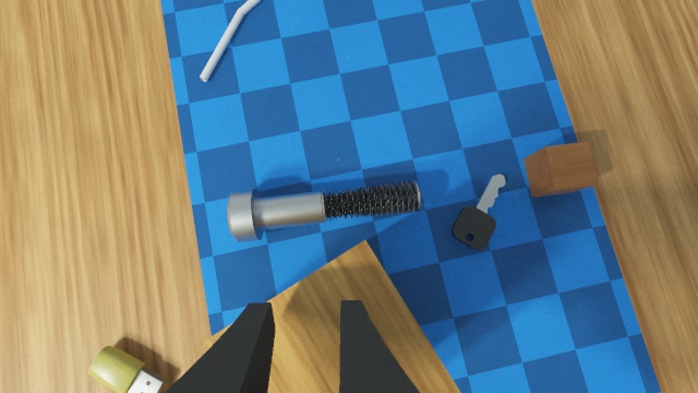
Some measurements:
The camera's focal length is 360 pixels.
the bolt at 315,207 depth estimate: 16.6cm.
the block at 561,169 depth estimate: 17.1cm.
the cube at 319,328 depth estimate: 11.8cm.
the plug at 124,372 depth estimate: 16.3cm.
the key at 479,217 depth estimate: 18.4cm.
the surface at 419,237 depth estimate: 18.5cm.
